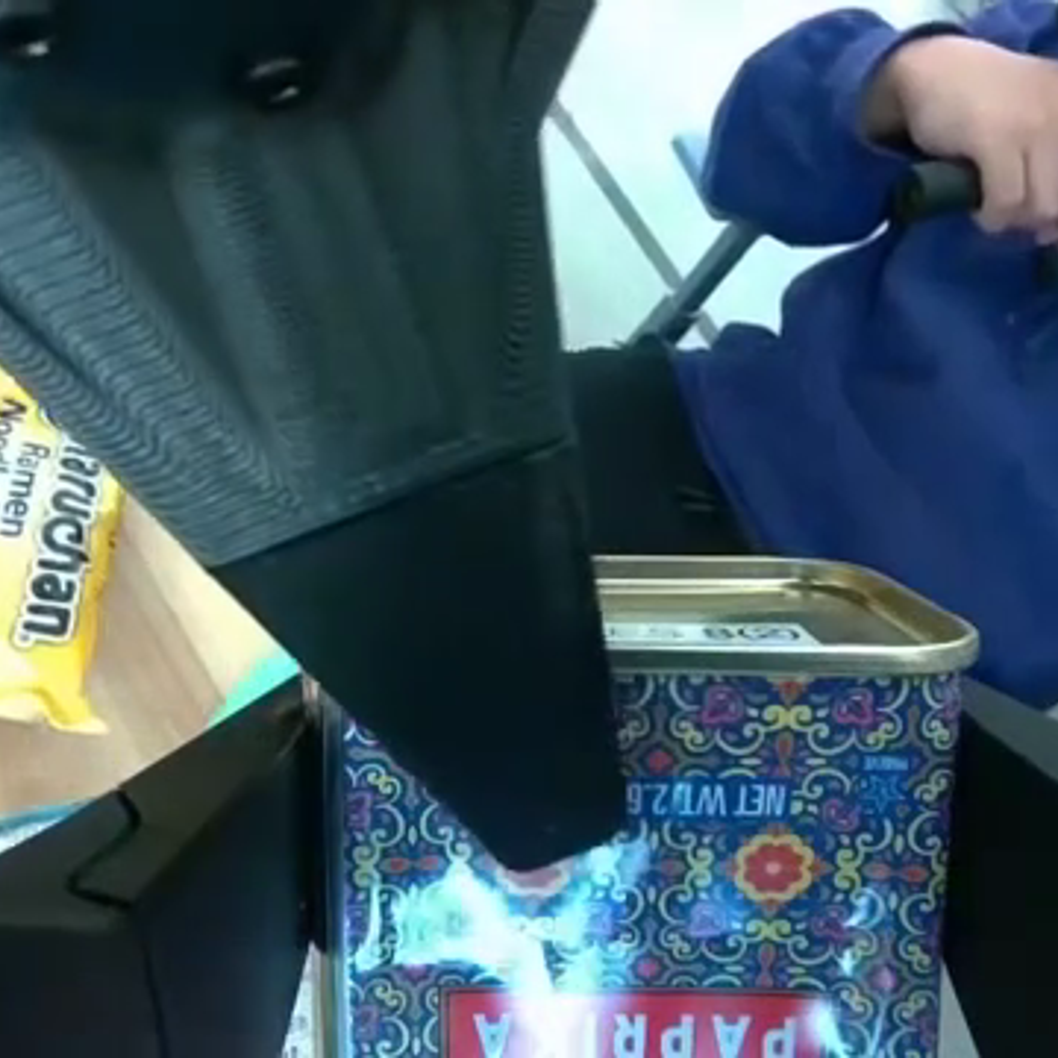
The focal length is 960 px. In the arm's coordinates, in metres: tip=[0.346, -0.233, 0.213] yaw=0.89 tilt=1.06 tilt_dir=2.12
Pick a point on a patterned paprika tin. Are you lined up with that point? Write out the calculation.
Patterned paprika tin: at (727, 938)
Going straight down, the gripper lands at: (604, 703)
Error right in the picture: about 0.002 m
Error up in the picture: about -0.028 m
Picture right, in the arm's axes = (cos(yaw), sin(yaw)) = (cos(0.89), sin(0.89)) = (0.629, 0.777)
Picture up, in the arm's axes = (-sin(yaw), cos(yaw)) = (-0.777, 0.629)
Move = error right * picture right + error up * picture up = 0.002 * (0.629, 0.777) + (-0.028) * (-0.777, 0.629) = (0.023, -0.016) m
New position = tip + move = (0.346, -0.233) + (0.023, -0.016) = (0.369, -0.249) m
Distance to move = sqrt(0.023^2 + (-0.016)^2) = 0.028 m
Lined up (within 0.02 m)? 0.028 >= 0.02, so no
